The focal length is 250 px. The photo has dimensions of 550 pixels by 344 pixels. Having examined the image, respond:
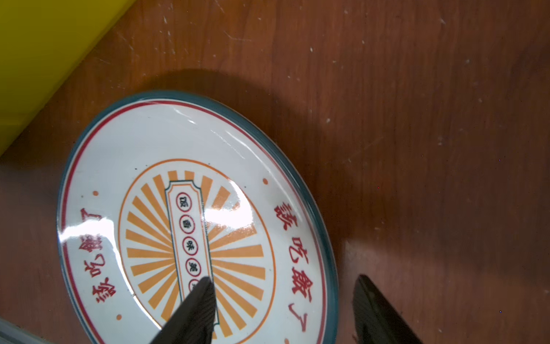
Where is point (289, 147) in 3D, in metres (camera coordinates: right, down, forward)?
(0.008, -0.014, 0.141)

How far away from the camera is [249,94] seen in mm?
143

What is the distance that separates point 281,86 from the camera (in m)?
0.136

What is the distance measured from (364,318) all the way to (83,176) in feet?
0.617

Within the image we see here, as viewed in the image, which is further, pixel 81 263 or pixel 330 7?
pixel 81 263

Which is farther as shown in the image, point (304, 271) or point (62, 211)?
point (62, 211)

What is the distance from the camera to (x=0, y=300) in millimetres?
285

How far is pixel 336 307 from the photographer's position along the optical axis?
0.127m

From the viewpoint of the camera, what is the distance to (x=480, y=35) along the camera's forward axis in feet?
0.331

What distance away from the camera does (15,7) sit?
4.71 inches

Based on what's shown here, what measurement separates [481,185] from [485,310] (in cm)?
5.9

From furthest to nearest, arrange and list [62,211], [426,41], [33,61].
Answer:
[62,211] → [33,61] → [426,41]

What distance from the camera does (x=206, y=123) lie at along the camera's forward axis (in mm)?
130

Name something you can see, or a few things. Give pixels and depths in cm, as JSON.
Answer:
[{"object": "plate", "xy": [190, 239], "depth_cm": 16.5}]

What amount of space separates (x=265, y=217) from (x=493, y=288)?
117 millimetres

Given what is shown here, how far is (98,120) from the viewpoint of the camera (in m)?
0.154

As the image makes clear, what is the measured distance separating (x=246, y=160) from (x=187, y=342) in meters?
0.075

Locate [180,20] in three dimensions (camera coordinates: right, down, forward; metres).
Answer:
(-0.059, -0.090, 0.149)
